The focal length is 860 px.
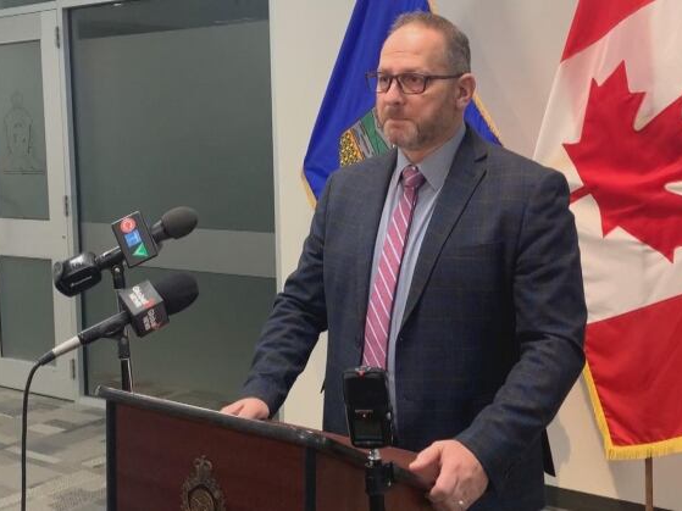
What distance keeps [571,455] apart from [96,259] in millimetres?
2242

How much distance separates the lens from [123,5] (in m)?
4.66

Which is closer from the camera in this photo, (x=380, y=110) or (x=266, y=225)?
(x=380, y=110)

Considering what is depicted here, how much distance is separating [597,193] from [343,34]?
1481 mm

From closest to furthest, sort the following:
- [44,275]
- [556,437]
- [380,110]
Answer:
[380,110]
[556,437]
[44,275]

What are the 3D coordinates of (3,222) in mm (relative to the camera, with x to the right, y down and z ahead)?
(-2038, -199, 5332)

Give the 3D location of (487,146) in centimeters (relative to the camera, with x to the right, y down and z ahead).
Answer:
(26, -19, 152)

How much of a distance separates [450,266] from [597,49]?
1.57 metres

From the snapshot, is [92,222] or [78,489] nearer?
[78,489]

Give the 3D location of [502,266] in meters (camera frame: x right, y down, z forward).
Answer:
(0.27, 0.02, 1.41)

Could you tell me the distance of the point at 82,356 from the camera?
5.10 metres

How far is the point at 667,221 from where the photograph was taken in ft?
8.75

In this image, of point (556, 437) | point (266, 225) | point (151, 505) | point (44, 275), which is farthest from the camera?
point (44, 275)

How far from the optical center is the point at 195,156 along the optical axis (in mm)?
4442

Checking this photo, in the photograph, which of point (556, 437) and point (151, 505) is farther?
point (556, 437)

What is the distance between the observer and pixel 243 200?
4.29 meters

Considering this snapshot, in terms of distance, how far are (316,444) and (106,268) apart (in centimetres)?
80

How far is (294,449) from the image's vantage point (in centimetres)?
101

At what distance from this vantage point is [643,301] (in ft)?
8.81

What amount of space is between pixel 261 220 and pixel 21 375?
7.00 feet

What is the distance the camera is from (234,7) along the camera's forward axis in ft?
13.8

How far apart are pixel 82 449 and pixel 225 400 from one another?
0.73 m

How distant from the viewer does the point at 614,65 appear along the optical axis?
104 inches
